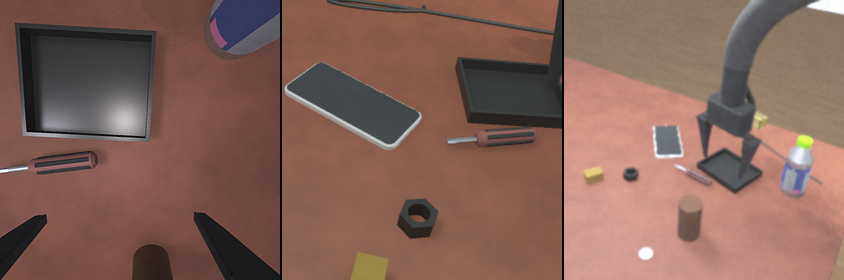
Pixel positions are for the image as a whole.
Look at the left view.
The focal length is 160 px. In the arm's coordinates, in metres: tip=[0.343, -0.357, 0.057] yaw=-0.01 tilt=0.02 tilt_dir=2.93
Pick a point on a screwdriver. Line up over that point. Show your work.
Screwdriver: at (57, 163)
Spot straight below the gripper: (130, 168)
Error right in the picture ≈ -0.072 m
Error up in the picture ≈ 0.012 m
Picture right, in the arm's axes = (cos(yaw), sin(yaw)) = (cos(-0.01), sin(-0.01)) = (1.000, -0.010)
Picture up, in the arm's axes = (-sin(yaw), cos(yaw)) = (0.010, 1.000)
Move = error right × picture right + error up × picture up = -0.072 × (1.000, -0.010) + 0.012 × (0.010, 1.000) = (-0.072, 0.013) m
Goal = tip + move = (0.343, -0.357) + (-0.072, 0.013) = (0.271, -0.344) m
Length of the move = √((-0.072)² + 0.013²) = 0.073 m
Already lined up (within 0.02 m)? 0.073 ≥ 0.02, so no
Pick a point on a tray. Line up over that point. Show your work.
Tray: at (85, 81)
Spot straight below the gripper: (130, 168)
Error right in the picture ≈ -0.044 m
Error up in the picture ≈ 0.095 m
Picture right, in the arm's axes = (cos(yaw), sin(yaw)) = (cos(-0.01), sin(-0.01)) = (1.000, -0.010)
Picture up, in the arm's axes = (-sin(yaw), cos(yaw)) = (0.010, 1.000)
Move = error right × picture right + error up × picture up = -0.044 × (1.000, -0.010) + 0.095 × (0.010, 1.000) = (-0.043, 0.095) m
Goal = tip + move = (0.343, -0.357) + (-0.043, 0.095) = (0.300, -0.262) m
Length of the move = √((-0.043)² + 0.095²) = 0.104 m
Already lined up (within 0.02 m)? 0.104 ≥ 0.02, so no
